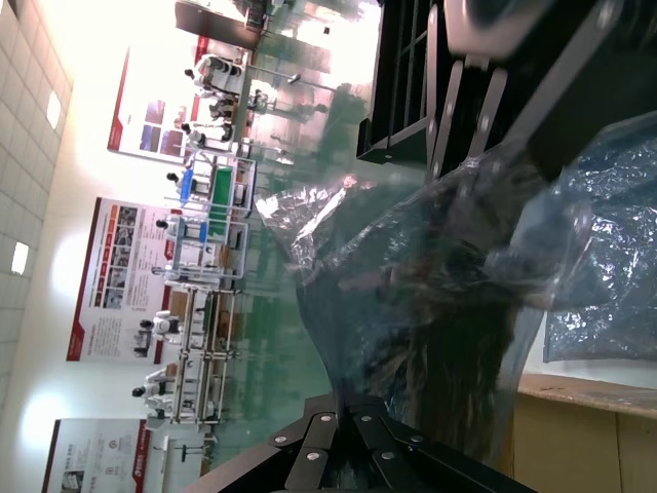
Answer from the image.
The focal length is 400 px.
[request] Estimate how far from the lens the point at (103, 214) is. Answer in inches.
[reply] 241.8 in
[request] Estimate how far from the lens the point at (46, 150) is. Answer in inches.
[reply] 229.8 in
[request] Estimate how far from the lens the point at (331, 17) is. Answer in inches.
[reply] 153.7 in
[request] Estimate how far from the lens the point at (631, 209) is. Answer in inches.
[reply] 14.8 in
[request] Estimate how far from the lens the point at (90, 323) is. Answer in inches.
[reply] 236.5 in
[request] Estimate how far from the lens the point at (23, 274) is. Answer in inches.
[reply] 222.2 in
